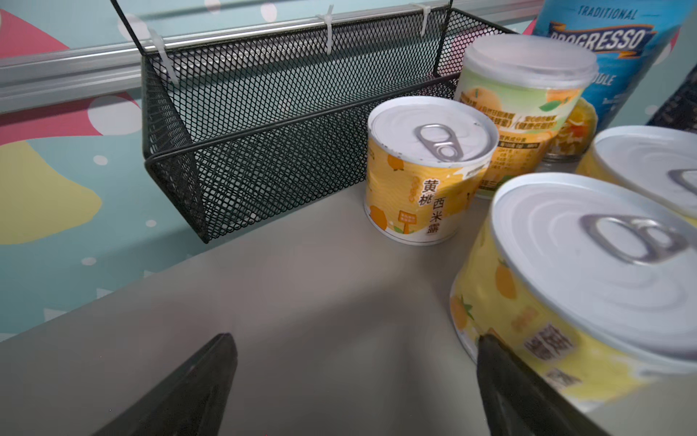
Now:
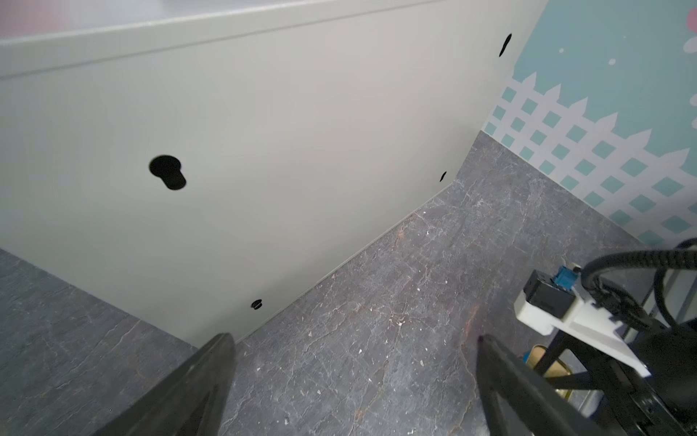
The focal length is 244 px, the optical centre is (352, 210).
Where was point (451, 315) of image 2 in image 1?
out of view
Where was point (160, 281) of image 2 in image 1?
out of view
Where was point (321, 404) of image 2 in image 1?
out of view
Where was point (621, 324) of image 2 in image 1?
moved
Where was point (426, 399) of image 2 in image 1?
out of view
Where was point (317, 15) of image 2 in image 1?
out of view
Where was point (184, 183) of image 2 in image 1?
out of view
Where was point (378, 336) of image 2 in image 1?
out of view
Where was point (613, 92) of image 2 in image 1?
out of view
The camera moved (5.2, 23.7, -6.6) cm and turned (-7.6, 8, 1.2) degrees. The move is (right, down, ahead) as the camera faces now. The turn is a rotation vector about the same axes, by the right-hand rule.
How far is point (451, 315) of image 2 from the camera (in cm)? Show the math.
In image 1: out of view, so can't triangulate
Estimated depth: about 38.8 cm
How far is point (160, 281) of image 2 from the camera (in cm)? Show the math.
In image 1: out of view, so can't triangulate
Estimated depth: about 18.4 cm
